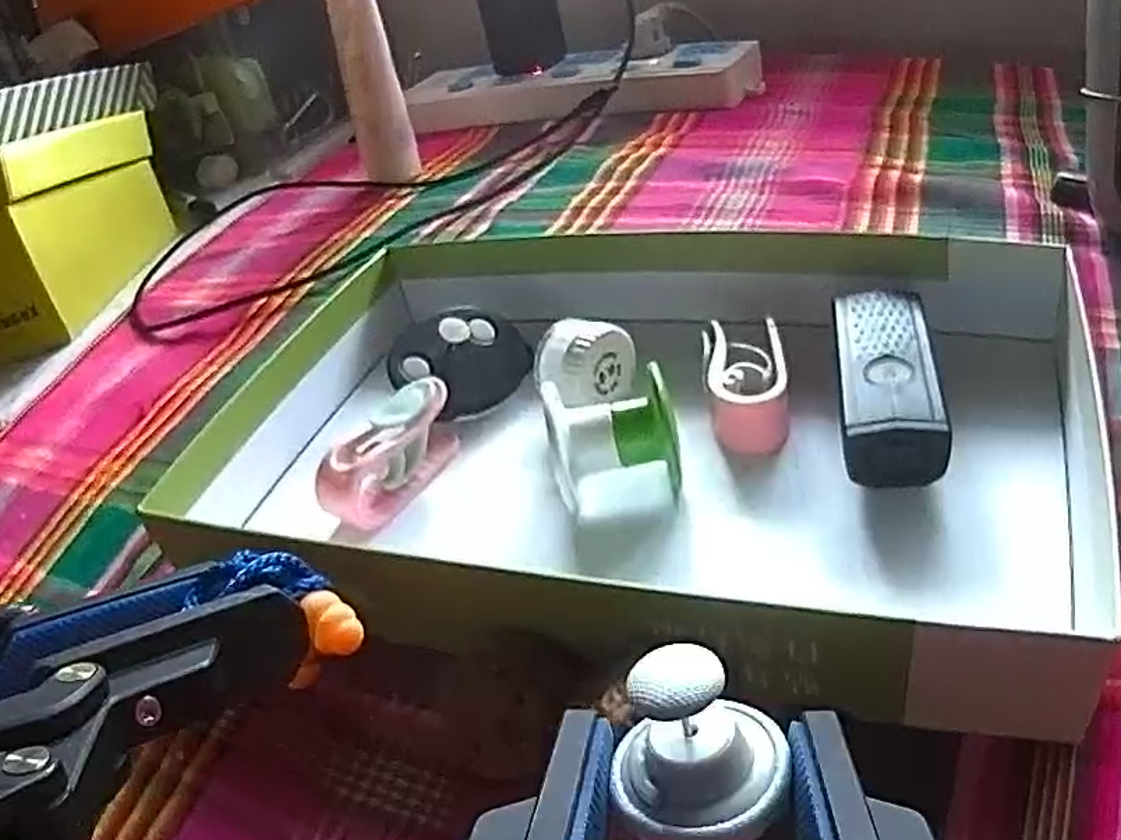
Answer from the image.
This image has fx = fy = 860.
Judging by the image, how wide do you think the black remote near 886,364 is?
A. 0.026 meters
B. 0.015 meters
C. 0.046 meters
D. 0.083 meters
A
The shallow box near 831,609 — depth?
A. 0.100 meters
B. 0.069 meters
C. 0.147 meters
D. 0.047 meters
C
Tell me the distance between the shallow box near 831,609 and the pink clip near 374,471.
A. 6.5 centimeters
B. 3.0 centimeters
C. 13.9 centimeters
C
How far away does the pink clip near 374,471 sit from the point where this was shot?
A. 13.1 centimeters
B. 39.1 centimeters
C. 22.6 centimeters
C
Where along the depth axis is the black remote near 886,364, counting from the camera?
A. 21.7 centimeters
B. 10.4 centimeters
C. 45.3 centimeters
A
